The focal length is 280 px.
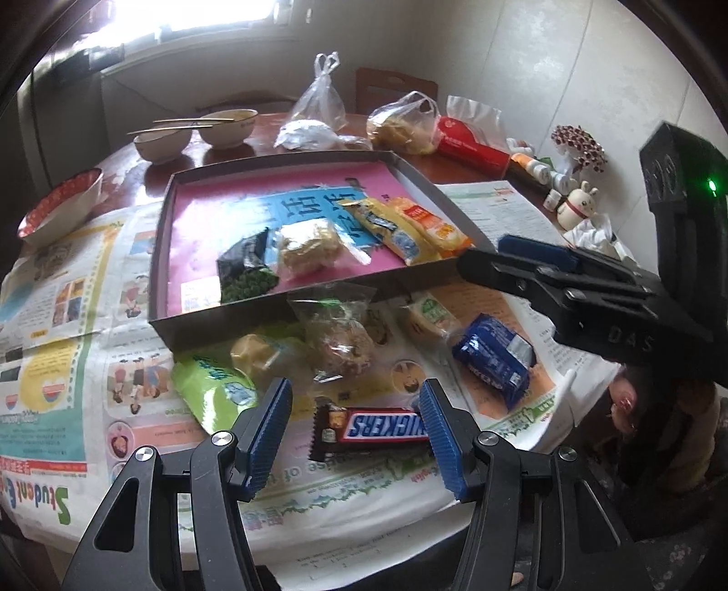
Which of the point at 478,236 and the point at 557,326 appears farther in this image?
the point at 478,236

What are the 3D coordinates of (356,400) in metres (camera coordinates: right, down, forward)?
(-0.001, 0.059, 0.180)

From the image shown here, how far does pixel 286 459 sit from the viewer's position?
0.15 metres

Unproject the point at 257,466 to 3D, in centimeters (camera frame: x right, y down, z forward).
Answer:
(-3.0, 4.6, 7.1)

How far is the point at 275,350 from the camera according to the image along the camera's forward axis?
6.54 inches

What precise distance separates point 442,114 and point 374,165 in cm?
106.4

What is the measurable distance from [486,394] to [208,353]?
212mm

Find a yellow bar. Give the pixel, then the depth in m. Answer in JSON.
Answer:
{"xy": [387, 227], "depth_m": 0.251}

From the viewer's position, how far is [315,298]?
0.18 meters

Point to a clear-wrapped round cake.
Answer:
[337,337]

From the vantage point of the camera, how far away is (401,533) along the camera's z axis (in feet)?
0.43

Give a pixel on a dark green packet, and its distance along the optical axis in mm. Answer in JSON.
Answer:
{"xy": [246, 273], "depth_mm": 180}

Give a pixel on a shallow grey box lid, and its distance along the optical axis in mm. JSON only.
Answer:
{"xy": [287, 314], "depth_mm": 193}

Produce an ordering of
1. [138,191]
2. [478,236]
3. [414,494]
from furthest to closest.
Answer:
[138,191], [478,236], [414,494]

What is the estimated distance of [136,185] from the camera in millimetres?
305

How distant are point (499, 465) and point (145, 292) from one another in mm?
273

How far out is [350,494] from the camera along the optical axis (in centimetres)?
14.1

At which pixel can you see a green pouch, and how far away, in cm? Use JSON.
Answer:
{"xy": [214, 387], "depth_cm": 13.2}

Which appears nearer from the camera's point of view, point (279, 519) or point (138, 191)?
point (279, 519)

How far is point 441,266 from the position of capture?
231 mm

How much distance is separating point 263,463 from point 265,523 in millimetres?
87

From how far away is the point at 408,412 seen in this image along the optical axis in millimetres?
162

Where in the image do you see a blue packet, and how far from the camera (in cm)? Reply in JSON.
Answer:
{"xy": [494, 357], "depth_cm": 19.2}
